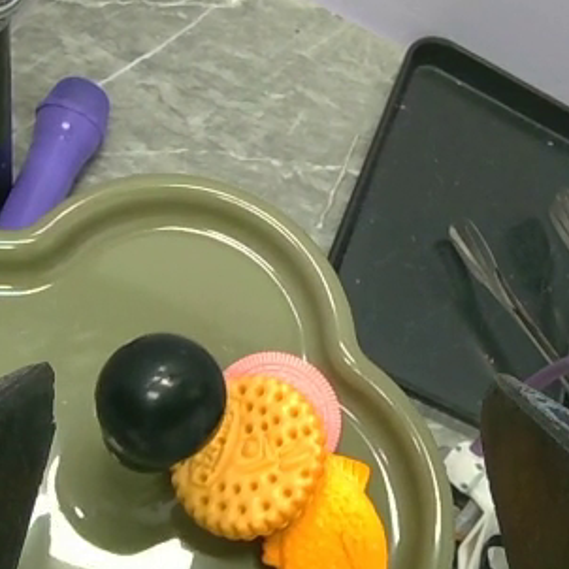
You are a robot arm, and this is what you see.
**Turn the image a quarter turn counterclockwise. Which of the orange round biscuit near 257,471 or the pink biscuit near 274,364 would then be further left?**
the pink biscuit

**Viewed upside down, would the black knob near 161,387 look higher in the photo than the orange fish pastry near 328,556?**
no

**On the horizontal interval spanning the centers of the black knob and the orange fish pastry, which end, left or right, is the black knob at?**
left

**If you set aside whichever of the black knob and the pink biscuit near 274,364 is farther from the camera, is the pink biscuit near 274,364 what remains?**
no

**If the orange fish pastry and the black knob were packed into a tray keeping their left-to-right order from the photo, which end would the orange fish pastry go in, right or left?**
right

